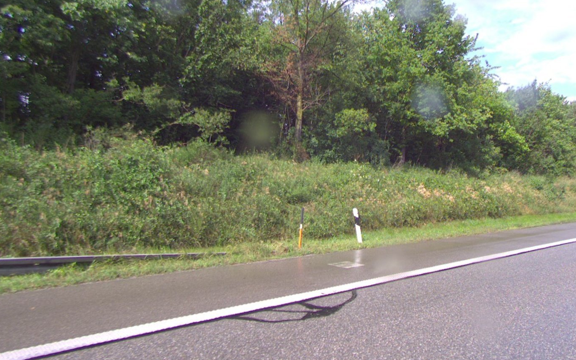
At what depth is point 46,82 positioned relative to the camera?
620 inches

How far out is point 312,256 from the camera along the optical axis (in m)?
10.2

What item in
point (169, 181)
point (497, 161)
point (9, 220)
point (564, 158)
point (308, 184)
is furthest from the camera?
point (564, 158)

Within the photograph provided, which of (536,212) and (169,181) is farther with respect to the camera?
(536,212)

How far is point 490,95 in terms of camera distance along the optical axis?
114 feet

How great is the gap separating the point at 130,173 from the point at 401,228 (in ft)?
33.3

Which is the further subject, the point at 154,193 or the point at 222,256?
the point at 154,193

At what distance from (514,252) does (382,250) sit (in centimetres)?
322

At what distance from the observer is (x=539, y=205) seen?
26.3m

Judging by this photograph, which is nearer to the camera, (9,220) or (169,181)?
(9,220)

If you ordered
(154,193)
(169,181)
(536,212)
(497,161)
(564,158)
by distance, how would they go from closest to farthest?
(154,193), (169,181), (536,212), (497,161), (564,158)

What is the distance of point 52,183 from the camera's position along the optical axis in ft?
35.4

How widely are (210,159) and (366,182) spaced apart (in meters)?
7.46

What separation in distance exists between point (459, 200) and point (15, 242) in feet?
59.1

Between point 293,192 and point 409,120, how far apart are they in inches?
732

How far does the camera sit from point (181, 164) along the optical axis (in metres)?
14.2

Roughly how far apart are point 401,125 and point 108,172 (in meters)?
21.2

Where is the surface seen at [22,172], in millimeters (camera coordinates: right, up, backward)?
(-6544, 177, -10643)

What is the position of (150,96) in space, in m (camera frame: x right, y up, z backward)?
(-4.76, 2.78, -14.76)

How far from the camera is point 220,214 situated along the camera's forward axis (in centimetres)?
1262

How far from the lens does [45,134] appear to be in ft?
43.5

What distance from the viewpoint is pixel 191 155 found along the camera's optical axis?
14793 millimetres

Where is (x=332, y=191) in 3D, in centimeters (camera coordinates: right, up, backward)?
(177, -44, -1652)
